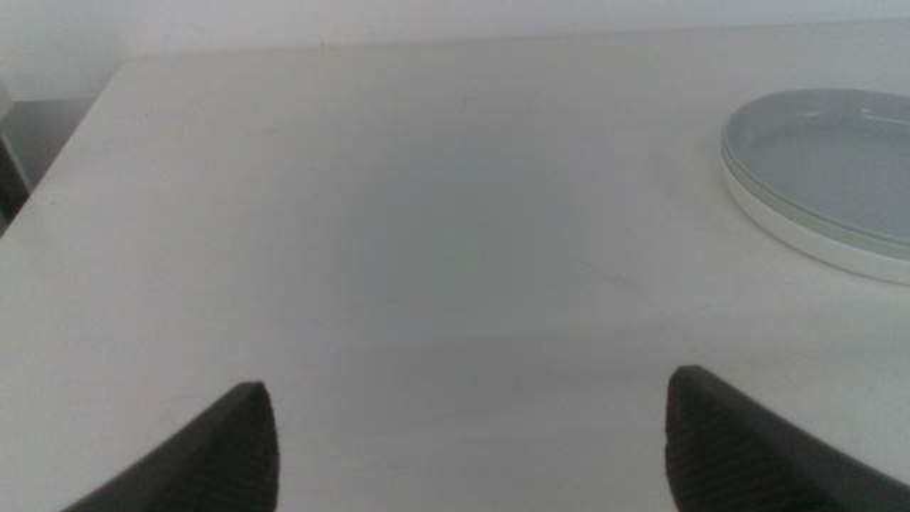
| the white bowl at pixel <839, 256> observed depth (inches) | 14 |
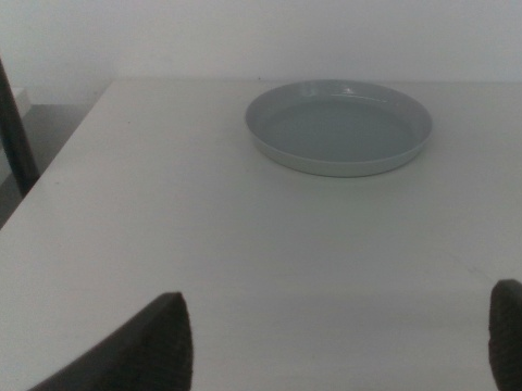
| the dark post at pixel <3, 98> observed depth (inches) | 15 |
